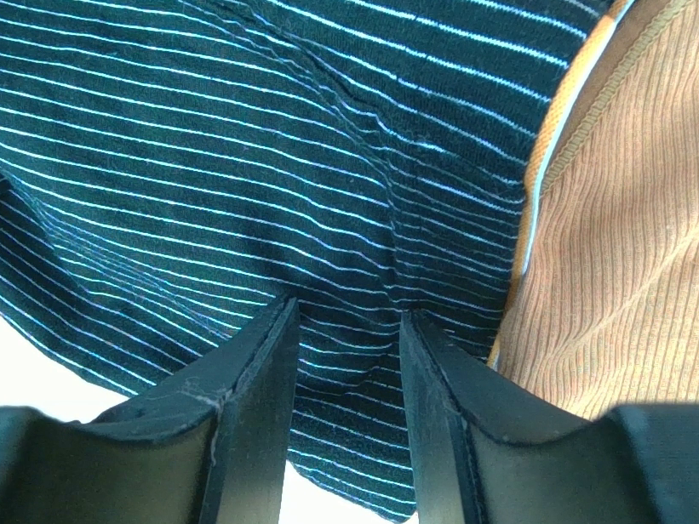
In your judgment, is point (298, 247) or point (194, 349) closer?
point (298, 247)

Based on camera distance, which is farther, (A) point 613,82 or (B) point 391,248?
(B) point 391,248

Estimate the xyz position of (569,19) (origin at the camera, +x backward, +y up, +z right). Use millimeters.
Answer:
(-100, 45, 40)

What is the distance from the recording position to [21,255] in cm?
17.8

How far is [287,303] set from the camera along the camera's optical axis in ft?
0.46

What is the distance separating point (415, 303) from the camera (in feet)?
0.46

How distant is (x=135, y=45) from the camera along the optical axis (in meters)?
0.14

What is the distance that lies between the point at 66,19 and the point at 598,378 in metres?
0.16

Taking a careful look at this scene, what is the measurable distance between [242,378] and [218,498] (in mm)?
31

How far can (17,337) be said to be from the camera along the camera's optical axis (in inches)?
8.75

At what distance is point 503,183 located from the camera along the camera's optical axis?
0.12 metres

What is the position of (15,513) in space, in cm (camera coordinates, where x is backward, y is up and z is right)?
(-3.2, -1.5, -1.9)

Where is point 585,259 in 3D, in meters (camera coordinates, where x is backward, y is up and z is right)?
(-0.117, 0.001, 0.051)

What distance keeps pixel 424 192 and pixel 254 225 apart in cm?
4.7

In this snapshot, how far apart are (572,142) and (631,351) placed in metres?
0.05

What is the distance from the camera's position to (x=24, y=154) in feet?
0.50

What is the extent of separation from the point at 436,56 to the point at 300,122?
39 mm

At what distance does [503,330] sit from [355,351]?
0.04 meters

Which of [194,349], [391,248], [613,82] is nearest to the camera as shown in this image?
[613,82]

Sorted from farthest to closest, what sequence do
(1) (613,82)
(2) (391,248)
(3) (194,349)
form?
(3) (194,349) → (2) (391,248) → (1) (613,82)

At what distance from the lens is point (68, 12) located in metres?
0.14

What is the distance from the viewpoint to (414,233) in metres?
0.13

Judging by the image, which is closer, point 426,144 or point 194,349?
point 426,144
